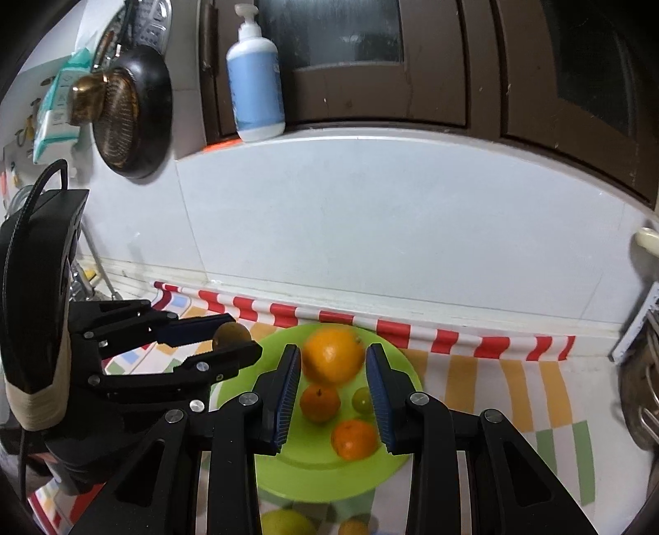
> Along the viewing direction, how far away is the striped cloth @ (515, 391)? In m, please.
Somewhere near 0.231 meters.
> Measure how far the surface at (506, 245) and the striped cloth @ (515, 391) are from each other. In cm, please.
They're about 17.8 centimeters apart.
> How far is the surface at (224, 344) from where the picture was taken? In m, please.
Close to 0.154 meters.
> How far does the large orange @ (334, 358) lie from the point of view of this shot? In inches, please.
4.3 inches.
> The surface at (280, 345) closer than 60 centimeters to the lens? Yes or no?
yes
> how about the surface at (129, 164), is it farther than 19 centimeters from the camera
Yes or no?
yes
